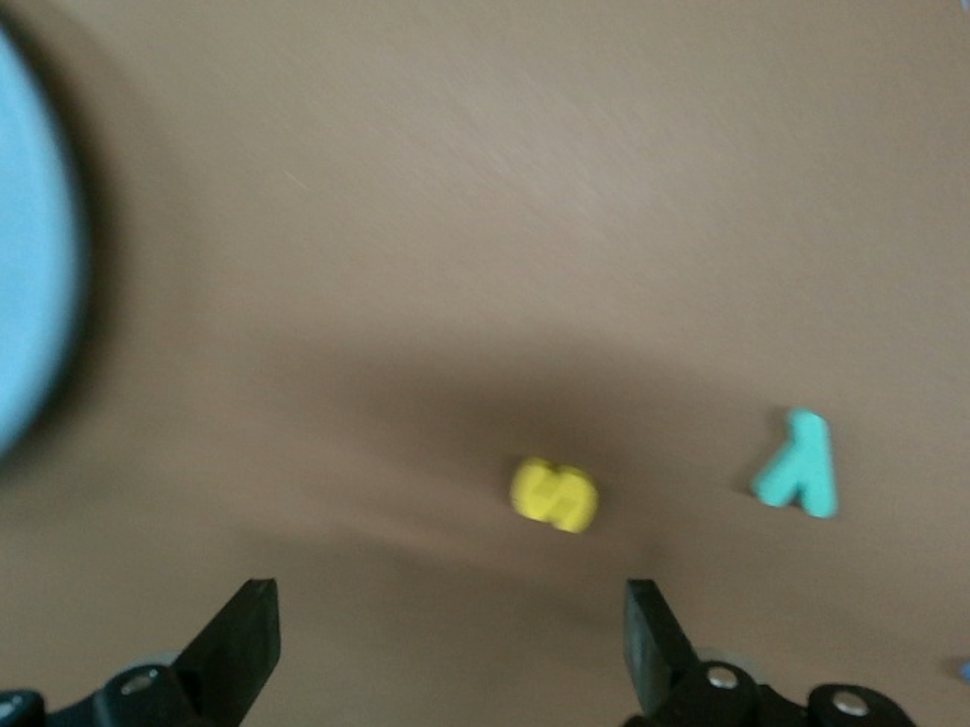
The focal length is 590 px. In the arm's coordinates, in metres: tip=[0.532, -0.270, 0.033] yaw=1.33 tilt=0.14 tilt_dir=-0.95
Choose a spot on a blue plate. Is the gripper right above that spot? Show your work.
Blue plate: at (41, 230)
Spot straight below the gripper: (469, 529)
Offset right in the image ≈ -0.120 m
Offset up in the image ≈ 0.102 m
Image right, in the arm's axes = (cos(yaw), sin(yaw)) = (cos(1.33), sin(1.33)) = (0.238, 0.971)
Image up, in the arm's axes = (-sin(yaw), cos(yaw)) = (-0.971, 0.238)
Move = offset right × image right + offset up × image up = -0.120 × (0.238, 0.971) + 0.102 × (-0.971, 0.238) = (-0.128, -0.092) m
Target = tip + move = (0.532, -0.270) + (-0.128, -0.092) = (0.404, -0.362) m
Distance to move = √((-0.128)² + (-0.092)²) = 0.158 m
Lined up (within 0.02 m)? 0.158 ≥ 0.02, so no
